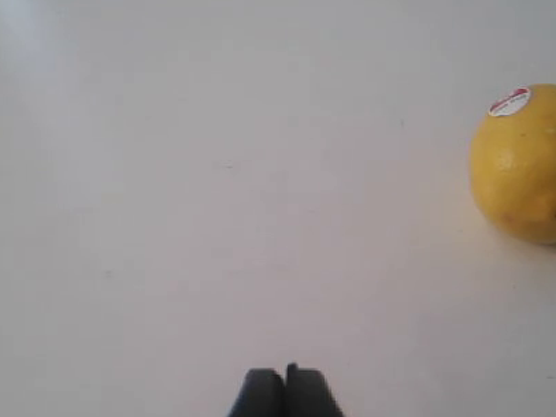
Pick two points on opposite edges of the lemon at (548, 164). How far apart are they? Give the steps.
Physical size ~ 6.0 cm
Edges: (548, 84), (548, 245)
Size in pixels = 245 - 84 = 161 px
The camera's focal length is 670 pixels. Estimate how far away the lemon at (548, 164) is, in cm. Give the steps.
Depth = focal length * physical size / size in pixels = 670 * 6.0 / 161 = 25.0 cm
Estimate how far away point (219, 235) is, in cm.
29.1
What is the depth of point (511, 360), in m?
0.239
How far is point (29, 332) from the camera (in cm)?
26.7
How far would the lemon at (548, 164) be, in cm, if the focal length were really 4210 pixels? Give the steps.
Depth = focal length * physical size / size in pixels = 4210 * 6.0 / 161 = 156.9 cm
